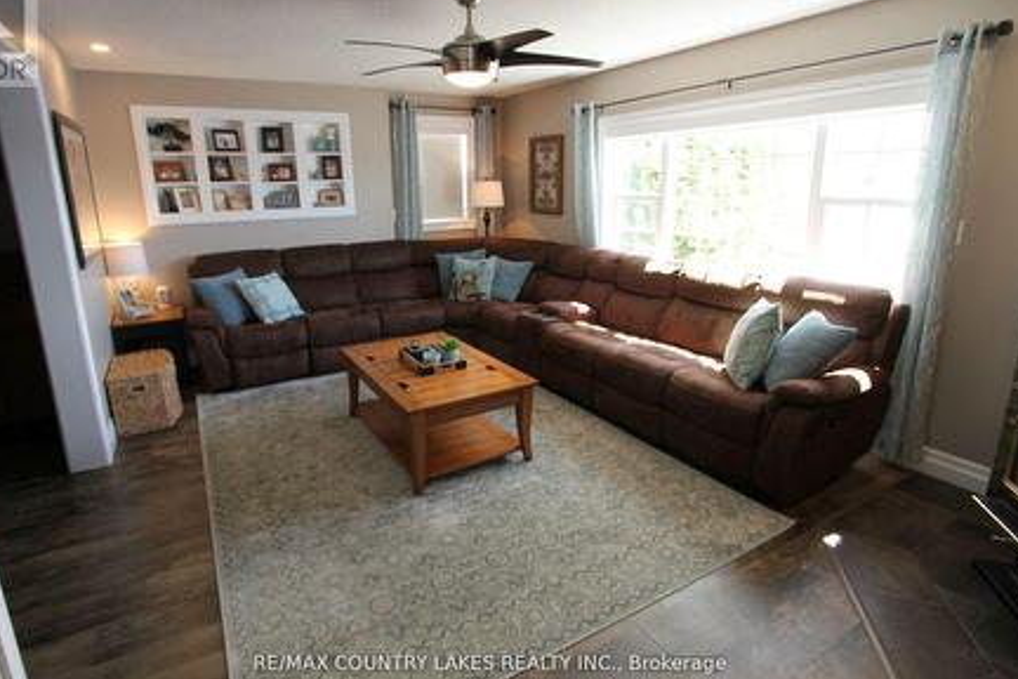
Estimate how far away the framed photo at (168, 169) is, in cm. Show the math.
Opposite edges: (152, 171), (189, 170)
Real size ~ 30.3 cm
Size in the image = sqrt((189 - 152)**2 + (171 - 170)**2) = 37 px
Focal length ~ 550 px
Distance = focal length * real size / size in the image = 550 * 30.3 / 37 = 450.4 cm
